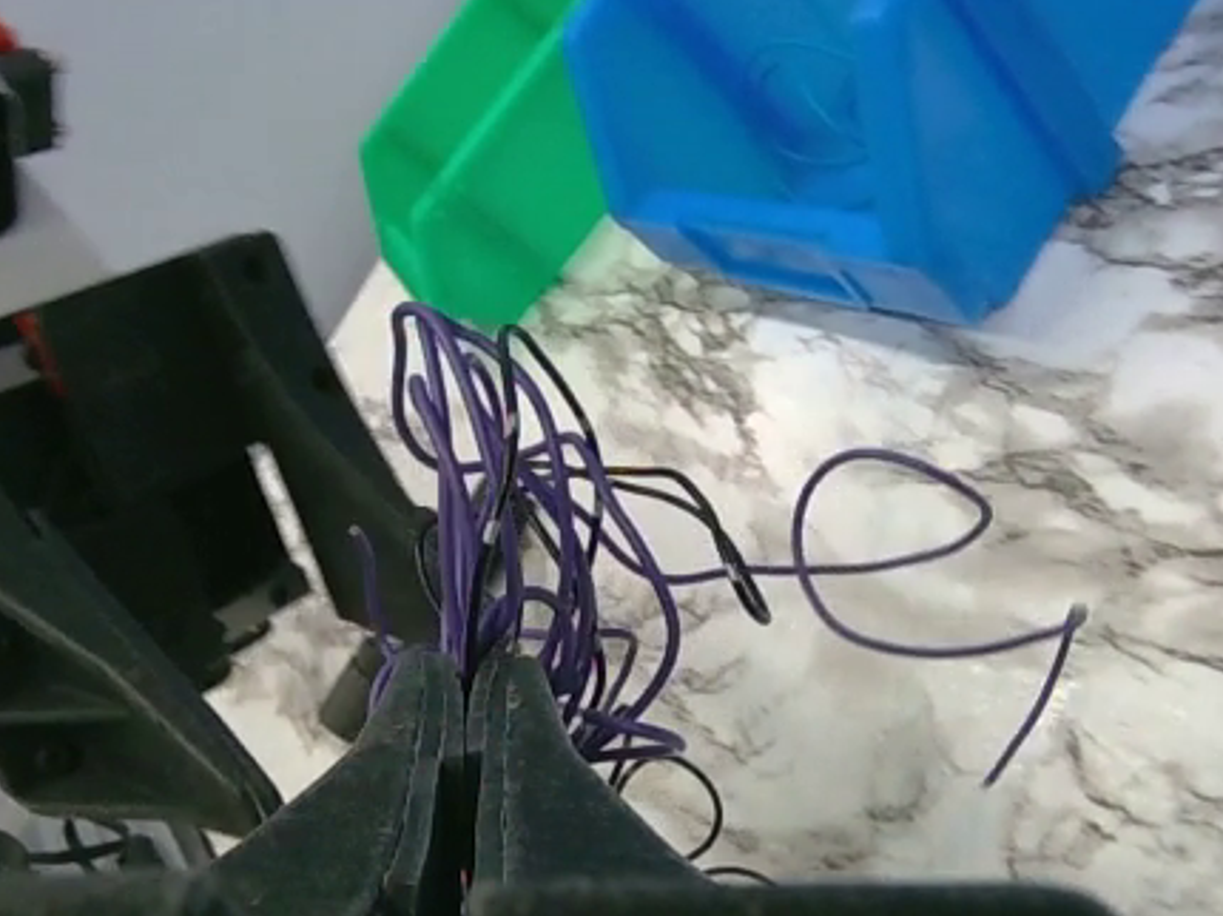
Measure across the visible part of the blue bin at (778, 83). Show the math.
Physical span ≈ 17.8 cm
Endpoints: (575, 83), (1139, 83)
Span in pixels = 1139 - 575 = 564 px
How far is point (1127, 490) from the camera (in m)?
0.29
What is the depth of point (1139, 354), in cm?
30.8
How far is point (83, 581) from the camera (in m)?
0.22
